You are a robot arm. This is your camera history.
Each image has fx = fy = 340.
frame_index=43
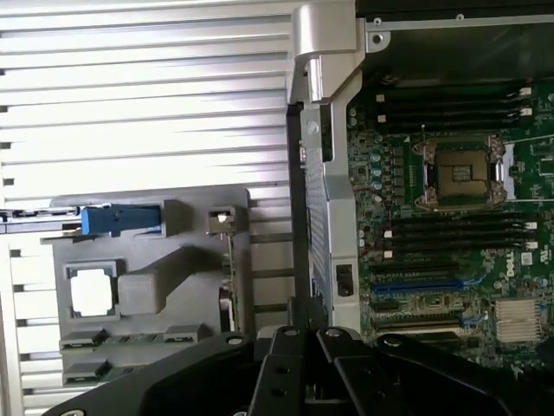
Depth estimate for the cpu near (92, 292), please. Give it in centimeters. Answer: approximately 35.0 centimetres
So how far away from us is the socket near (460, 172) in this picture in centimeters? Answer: approximately 35.7 centimetres
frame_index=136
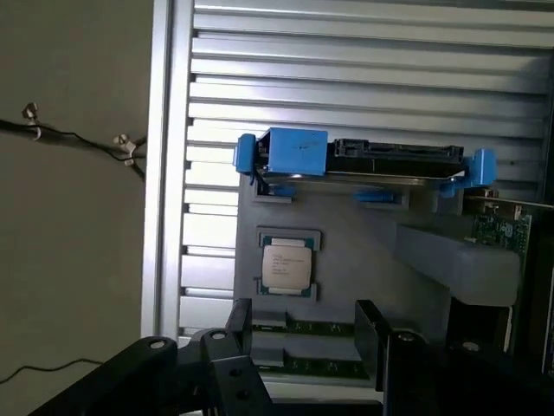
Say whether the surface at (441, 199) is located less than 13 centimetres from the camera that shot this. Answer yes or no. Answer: no
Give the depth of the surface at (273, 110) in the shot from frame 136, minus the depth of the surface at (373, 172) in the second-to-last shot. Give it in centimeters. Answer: -5.0 centimetres
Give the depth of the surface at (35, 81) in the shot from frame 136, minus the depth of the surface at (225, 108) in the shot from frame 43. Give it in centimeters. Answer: 76.2 centimetres
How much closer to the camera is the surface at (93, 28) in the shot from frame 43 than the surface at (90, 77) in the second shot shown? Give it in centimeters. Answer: 75.4 centimetres
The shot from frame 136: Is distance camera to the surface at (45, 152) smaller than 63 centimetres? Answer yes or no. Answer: no
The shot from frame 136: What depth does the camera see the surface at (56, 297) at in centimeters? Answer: approximately 116.7 centimetres
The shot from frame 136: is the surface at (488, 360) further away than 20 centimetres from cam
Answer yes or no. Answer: no
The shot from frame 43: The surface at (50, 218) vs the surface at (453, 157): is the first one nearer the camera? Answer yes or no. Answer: yes
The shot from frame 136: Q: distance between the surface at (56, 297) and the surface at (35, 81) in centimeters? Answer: approximately 73.7 centimetres
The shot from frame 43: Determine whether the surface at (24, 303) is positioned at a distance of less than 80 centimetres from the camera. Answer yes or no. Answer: yes
